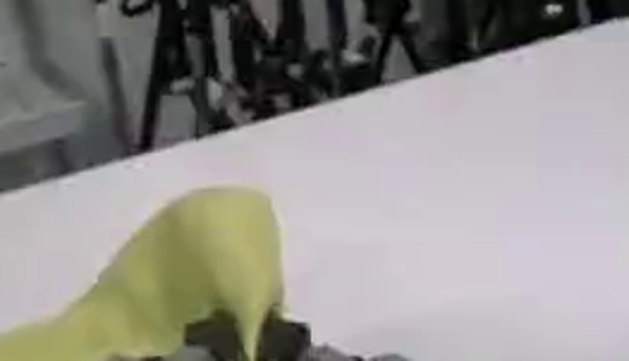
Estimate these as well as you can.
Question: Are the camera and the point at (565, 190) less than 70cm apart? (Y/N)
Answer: Y

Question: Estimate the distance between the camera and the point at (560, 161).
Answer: About 50.6cm from the camera.

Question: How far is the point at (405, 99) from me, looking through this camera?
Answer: Roughly 66.5cm.

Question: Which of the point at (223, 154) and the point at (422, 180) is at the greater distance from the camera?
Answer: The point at (223, 154), I'd say.

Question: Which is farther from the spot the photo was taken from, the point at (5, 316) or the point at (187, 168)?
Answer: The point at (187, 168) is farther.

